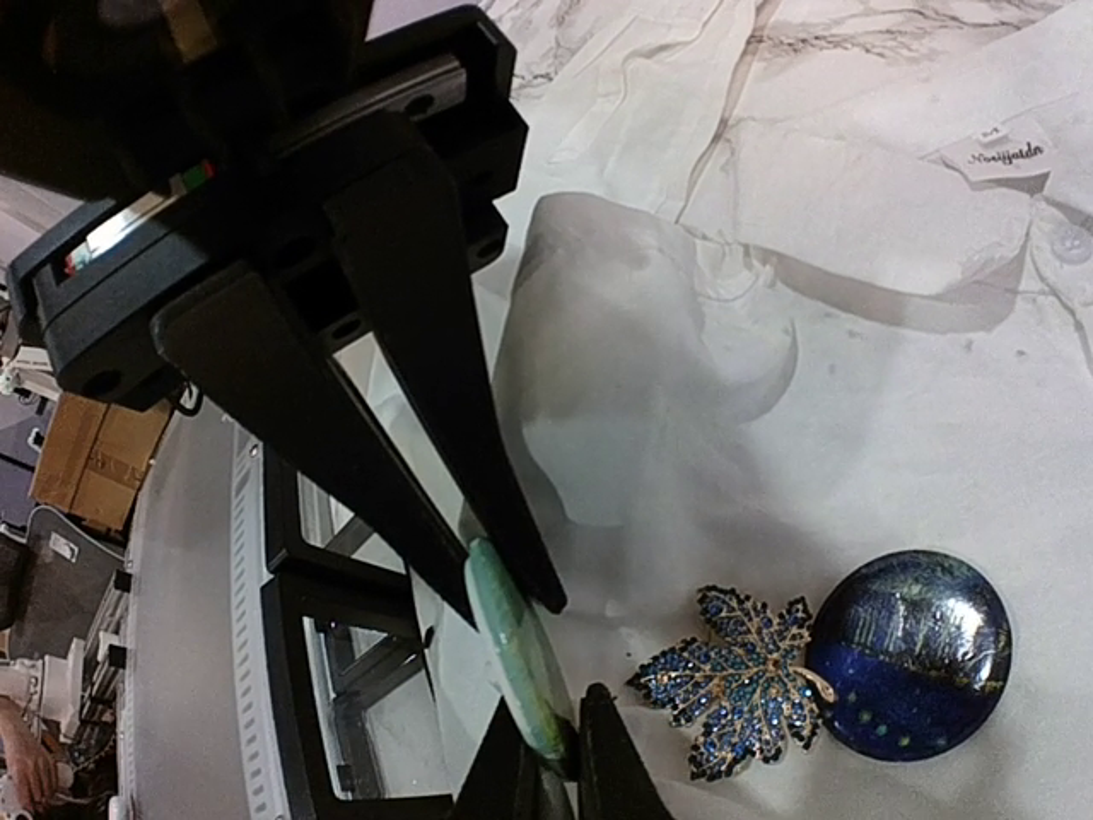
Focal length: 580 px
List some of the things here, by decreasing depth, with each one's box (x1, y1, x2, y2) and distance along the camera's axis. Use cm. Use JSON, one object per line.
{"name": "cardboard box", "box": [31, 393, 172, 531], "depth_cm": 68.7}
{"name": "blue leaf brooch", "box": [628, 586, 835, 781], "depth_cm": 10.8}
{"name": "dark blue round pendant", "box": [806, 550, 1011, 762], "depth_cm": 9.4}

